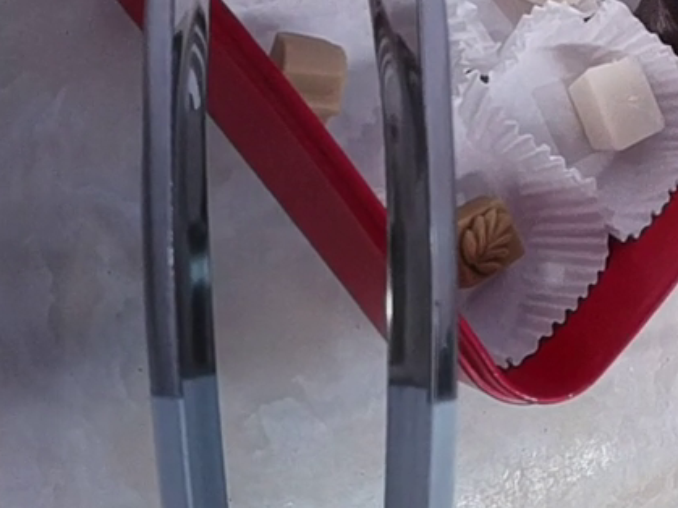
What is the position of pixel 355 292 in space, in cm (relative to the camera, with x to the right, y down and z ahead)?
(0.4, 1.0, 15.3)

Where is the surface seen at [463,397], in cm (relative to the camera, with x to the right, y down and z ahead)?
(3.9, 4.4, 17.0)

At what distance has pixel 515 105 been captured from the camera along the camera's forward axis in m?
0.174

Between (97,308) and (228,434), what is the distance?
0.165ft

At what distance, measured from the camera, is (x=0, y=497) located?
0.134 m

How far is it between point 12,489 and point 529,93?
0.658 feet

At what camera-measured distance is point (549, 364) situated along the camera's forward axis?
13.2cm

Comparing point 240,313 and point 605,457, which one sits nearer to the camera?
point 240,313

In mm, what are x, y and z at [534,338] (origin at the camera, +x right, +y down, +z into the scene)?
(52, 22, 145)

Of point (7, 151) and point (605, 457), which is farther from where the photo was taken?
point (605, 457)

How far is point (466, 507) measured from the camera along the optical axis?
171mm

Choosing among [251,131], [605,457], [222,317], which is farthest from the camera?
[605,457]

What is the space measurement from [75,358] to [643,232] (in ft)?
0.542

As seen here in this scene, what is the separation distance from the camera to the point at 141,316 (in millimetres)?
147

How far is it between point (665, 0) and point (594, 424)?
0.155 meters

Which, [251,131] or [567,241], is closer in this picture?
[251,131]

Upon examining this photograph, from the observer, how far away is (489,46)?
150 mm

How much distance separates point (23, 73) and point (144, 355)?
87 millimetres

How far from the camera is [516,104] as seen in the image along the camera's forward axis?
17.5 centimetres

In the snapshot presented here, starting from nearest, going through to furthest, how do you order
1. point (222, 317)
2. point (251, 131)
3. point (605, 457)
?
point (251, 131)
point (222, 317)
point (605, 457)

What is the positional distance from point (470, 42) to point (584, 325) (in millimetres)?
81

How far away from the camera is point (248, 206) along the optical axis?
154mm

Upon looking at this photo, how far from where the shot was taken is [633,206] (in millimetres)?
161
